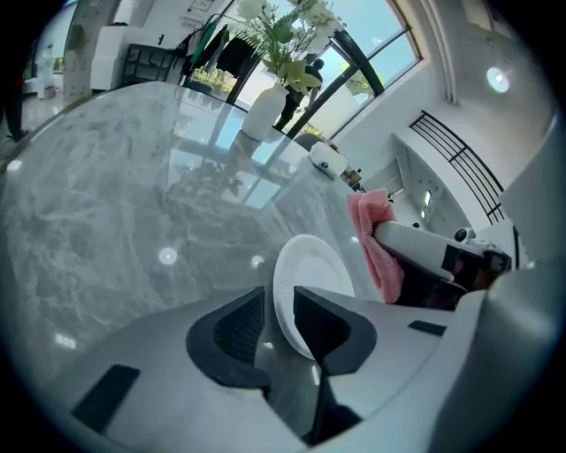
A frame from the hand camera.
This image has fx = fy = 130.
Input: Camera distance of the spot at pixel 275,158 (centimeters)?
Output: Approximately 28.4 centimetres.
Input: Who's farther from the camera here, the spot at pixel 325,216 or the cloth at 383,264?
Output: The spot at pixel 325,216.
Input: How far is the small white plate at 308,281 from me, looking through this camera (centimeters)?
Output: Approximately 15.2 centimetres.
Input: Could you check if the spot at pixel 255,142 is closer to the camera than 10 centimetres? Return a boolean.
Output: False
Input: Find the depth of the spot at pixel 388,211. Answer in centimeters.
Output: Approximately 10.6 centimetres.
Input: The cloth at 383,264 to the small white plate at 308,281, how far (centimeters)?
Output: Approximately 8.7 centimetres.
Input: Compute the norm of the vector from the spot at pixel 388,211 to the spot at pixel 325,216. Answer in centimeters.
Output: Approximately 17.6 centimetres.
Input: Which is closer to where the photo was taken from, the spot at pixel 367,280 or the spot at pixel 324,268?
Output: The spot at pixel 324,268.
